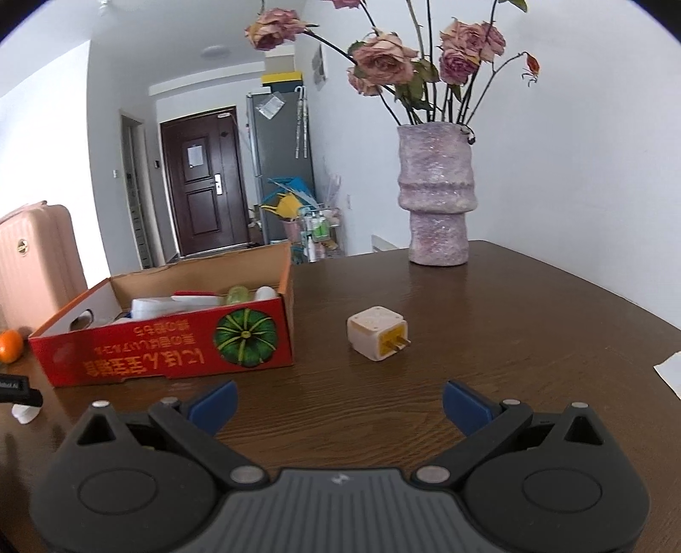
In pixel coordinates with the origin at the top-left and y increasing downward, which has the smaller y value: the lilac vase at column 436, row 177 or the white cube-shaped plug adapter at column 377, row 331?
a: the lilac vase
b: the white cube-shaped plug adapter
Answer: a
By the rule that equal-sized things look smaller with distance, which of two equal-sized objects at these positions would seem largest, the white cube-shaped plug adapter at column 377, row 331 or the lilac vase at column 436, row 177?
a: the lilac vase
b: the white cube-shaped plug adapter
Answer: b
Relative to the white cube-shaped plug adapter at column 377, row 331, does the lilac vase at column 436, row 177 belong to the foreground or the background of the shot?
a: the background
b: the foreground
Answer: a
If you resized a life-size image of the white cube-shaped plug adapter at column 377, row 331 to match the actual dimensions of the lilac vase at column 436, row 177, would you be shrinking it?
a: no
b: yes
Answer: a
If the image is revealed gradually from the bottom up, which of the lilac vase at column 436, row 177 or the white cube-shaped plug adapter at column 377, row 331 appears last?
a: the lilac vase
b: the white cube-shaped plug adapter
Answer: a
